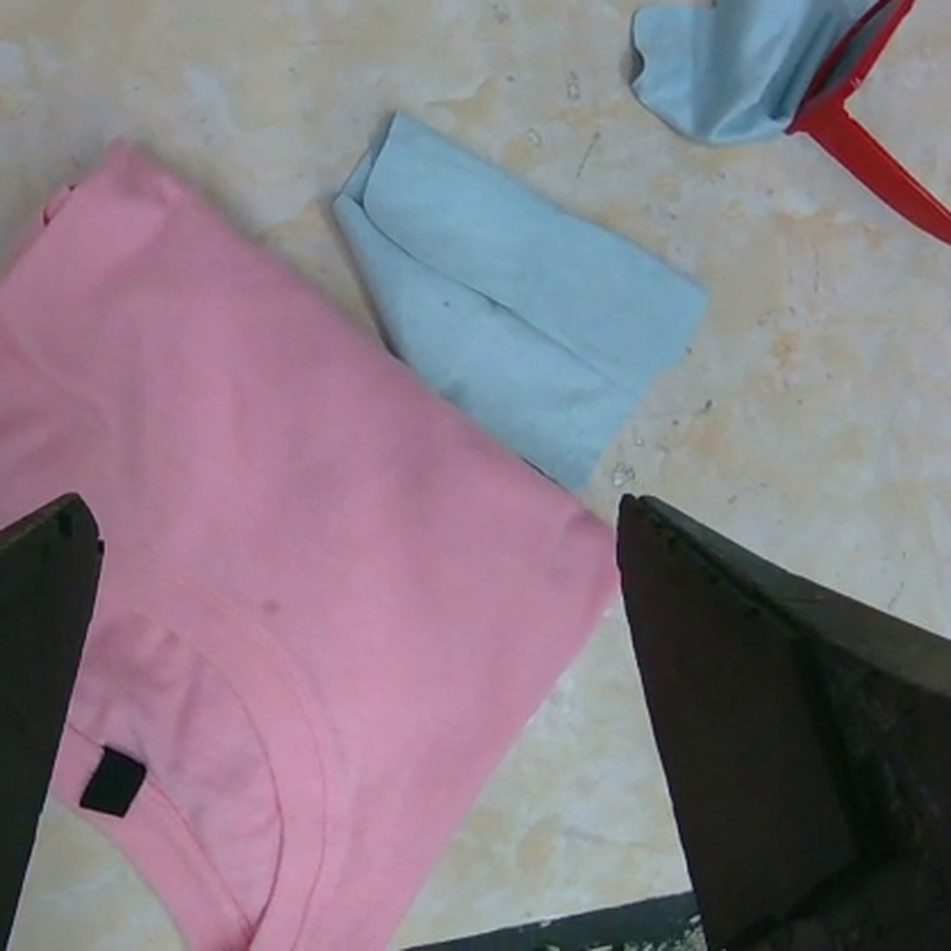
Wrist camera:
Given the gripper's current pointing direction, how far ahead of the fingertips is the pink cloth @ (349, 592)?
~0.060 meters
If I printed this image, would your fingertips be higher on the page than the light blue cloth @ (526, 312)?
no
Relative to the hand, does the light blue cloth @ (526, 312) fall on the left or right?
right
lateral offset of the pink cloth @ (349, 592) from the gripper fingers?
left by 0.003 meters
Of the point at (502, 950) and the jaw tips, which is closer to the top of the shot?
the jaw tips
